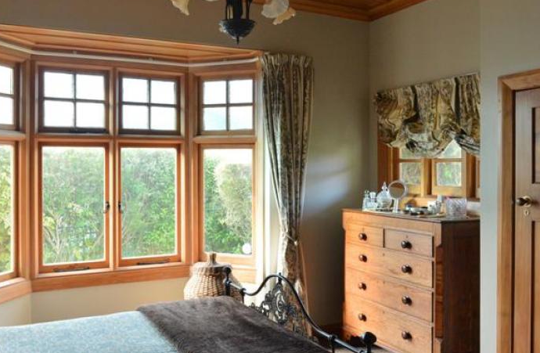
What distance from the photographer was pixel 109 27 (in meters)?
3.54

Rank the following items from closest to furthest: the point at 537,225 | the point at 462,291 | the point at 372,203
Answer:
the point at 537,225 < the point at 462,291 < the point at 372,203

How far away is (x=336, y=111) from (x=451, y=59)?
1.02 meters

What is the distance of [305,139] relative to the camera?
419 centimetres

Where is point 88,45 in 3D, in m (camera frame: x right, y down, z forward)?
(-1.42, -1.02, 3.97)

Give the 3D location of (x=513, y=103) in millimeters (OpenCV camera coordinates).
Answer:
(1283, -386, 2795)

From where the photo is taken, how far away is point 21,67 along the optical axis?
3.87m

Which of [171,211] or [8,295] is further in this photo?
[171,211]

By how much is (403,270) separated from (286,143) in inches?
51.1

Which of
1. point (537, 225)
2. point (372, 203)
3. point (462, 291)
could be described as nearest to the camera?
point (537, 225)

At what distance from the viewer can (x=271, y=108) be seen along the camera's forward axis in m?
4.09

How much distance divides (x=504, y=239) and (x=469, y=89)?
1236mm

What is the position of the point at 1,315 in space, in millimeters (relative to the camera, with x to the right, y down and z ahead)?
(-1929, 997, 3671)

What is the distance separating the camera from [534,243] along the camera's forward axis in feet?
8.85

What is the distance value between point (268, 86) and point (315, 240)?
1343mm

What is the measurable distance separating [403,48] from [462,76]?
2.26ft

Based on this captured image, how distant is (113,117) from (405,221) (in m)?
2.41

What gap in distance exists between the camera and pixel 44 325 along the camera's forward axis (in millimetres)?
2678

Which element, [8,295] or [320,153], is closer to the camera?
[8,295]

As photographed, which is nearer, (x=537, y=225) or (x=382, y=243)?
(x=537, y=225)

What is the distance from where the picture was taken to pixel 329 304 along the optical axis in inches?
176

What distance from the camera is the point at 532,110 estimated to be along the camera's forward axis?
106 inches

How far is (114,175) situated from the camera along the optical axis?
422cm
